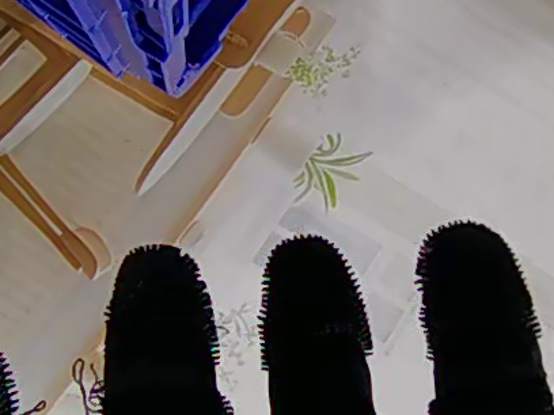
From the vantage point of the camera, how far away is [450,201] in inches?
28.06

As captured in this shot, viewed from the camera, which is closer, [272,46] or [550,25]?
[272,46]

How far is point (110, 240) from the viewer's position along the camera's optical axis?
27.25 inches

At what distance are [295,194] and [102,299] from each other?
198 mm

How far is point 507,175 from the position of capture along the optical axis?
2.388 ft

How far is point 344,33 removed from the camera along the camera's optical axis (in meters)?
0.774

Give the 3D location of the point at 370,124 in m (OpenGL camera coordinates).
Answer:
(0.096, 0.084, -0.740)

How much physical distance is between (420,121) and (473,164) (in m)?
0.069

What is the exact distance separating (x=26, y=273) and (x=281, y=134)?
264mm

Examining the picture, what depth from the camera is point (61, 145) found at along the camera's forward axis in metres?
0.720

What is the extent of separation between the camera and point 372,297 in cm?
67.9

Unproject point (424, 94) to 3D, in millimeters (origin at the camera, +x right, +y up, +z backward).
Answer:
(154, 117, -757)

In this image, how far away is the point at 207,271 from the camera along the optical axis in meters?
0.686

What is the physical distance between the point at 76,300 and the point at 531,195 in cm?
44.1

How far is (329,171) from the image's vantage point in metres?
0.721

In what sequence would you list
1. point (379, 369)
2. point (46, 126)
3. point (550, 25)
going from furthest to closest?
point (550, 25)
point (46, 126)
point (379, 369)

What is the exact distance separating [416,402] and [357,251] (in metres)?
0.147

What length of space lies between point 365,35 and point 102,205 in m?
0.318

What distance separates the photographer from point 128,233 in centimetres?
69.6

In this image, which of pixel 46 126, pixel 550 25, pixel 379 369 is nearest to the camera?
pixel 379 369

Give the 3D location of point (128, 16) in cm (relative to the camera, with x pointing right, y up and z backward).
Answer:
(-4.0, 5.3, -21.3)

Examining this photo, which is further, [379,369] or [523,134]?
[523,134]
